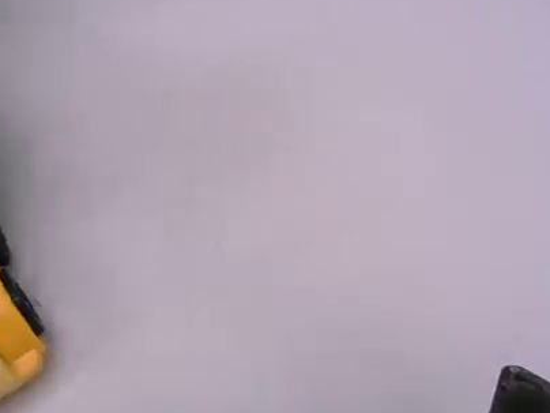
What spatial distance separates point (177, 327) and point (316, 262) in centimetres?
6.0

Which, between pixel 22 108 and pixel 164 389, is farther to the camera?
pixel 22 108

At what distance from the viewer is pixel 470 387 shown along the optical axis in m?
0.20

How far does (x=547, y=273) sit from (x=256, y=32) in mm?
169

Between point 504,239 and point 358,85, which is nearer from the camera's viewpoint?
point 504,239

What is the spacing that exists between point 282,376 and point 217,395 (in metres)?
0.02

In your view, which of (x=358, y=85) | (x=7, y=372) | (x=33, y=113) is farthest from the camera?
(x=358, y=85)

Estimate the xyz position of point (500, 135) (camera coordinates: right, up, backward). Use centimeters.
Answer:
(10.3, 3.3, -25.4)

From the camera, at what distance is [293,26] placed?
26.8 cm

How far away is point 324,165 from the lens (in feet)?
0.77

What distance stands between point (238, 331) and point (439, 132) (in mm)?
130

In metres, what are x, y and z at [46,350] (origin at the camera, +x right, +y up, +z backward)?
(-0.082, -0.052, -0.185)

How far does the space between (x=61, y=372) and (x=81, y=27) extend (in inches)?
6.39

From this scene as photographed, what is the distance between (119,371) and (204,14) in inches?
6.90

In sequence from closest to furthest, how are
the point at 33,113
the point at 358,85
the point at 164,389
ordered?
the point at 164,389 → the point at 33,113 → the point at 358,85

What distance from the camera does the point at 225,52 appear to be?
0.26 m

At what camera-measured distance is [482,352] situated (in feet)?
0.68

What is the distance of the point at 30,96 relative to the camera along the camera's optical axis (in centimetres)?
23.1

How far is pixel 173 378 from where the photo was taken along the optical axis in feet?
0.61

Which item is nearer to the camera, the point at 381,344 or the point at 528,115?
the point at 381,344

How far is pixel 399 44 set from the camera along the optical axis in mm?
272

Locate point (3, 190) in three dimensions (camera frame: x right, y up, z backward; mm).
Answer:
(-111, 7, -210)

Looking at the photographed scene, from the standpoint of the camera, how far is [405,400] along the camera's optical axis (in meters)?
0.20
